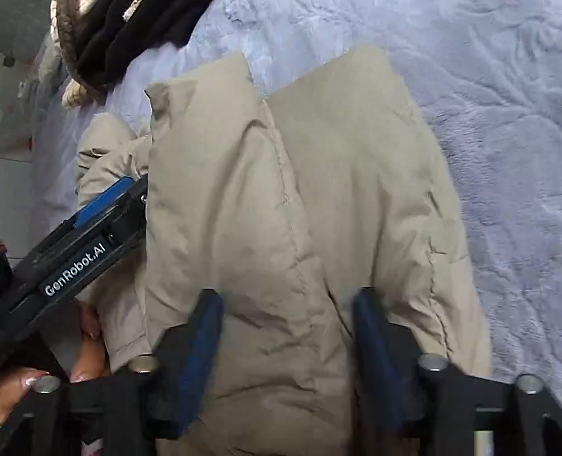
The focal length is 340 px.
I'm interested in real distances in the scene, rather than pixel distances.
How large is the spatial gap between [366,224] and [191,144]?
72 mm

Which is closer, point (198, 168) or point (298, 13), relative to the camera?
point (198, 168)

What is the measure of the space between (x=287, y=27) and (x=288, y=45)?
18 millimetres

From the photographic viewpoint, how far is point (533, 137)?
115 millimetres

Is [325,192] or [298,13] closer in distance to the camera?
[325,192]

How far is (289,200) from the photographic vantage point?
0.126m

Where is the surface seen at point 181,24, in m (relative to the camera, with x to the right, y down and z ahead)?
(-0.115, -0.227, 0.325)

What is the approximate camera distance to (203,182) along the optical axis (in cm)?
12.3

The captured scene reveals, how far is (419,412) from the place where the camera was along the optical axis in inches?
2.61

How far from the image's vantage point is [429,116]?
0.501 ft

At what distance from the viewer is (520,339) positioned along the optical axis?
0.116 m

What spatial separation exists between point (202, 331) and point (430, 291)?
0.076 meters

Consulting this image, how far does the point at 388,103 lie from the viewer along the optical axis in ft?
0.426

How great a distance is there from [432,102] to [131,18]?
14.64 inches

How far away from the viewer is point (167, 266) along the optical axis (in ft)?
0.410

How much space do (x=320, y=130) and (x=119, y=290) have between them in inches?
5.24

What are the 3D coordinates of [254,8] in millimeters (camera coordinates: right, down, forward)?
(-24, -189, 253)

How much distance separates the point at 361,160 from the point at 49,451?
134 mm

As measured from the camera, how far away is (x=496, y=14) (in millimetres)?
118

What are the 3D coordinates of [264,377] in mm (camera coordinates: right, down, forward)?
(-6, 56, 119)
